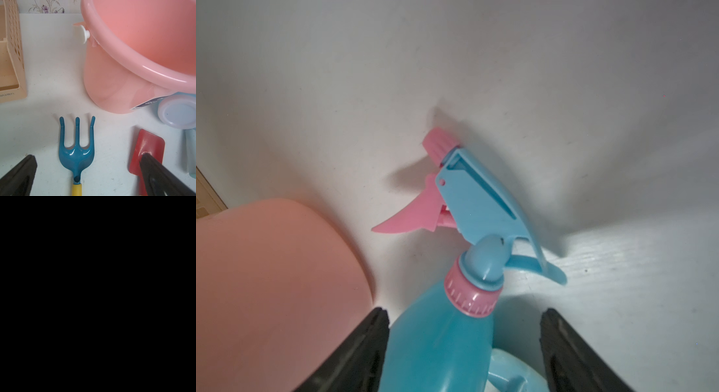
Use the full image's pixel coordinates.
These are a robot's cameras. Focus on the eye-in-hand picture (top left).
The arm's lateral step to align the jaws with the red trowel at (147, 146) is 13.0 cm to the right.
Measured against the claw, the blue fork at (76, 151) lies left.
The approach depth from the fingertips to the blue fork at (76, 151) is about 8.7 cm.
